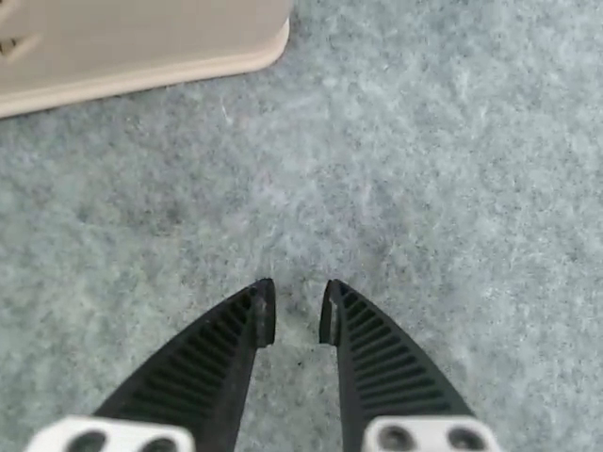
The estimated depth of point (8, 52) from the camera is 3.9in.
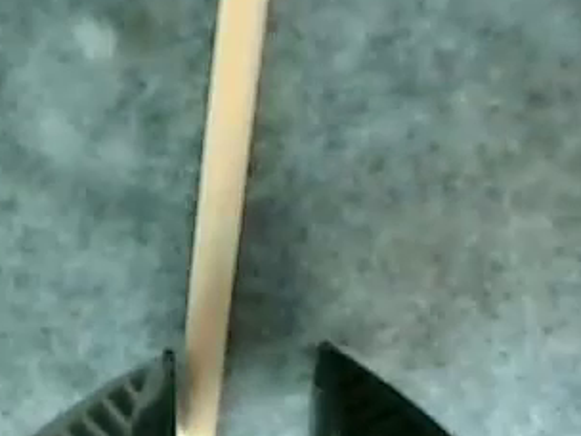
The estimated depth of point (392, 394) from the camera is 4.5in.
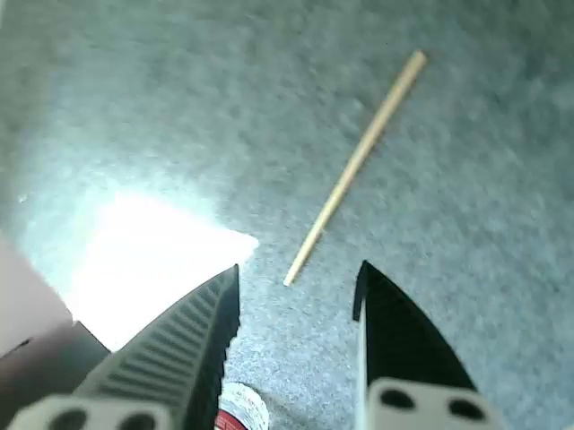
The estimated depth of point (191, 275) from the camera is 18.1in.
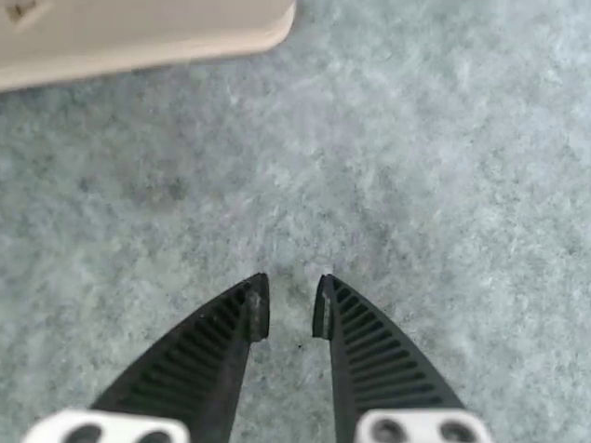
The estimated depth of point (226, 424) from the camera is 3.5in.
